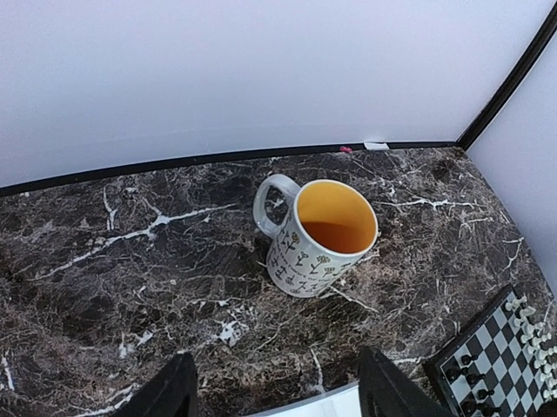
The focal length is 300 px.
**Question:** Tell me the distance between the camera and the spot at pixel column 124, row 44. Reply in plain English.
**Answer:** Close to 10.8 inches.

**Question:** which of the spot at pixel column 70, row 374 and the spot at pixel column 150, row 29 does the camera see from farther away
Reply in plain English.
**Answer:** The spot at pixel column 150, row 29, it's more distant.

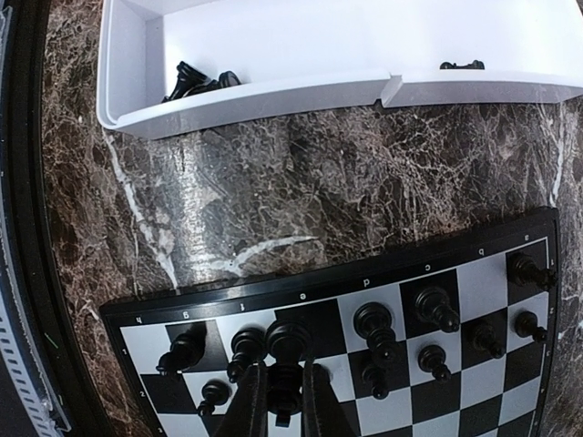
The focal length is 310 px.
**Question:** Tell me the distance between the camera and the spot at pixel column 230, row 91. Reply in plain English.
**Answer:** Close to 4.7 inches.

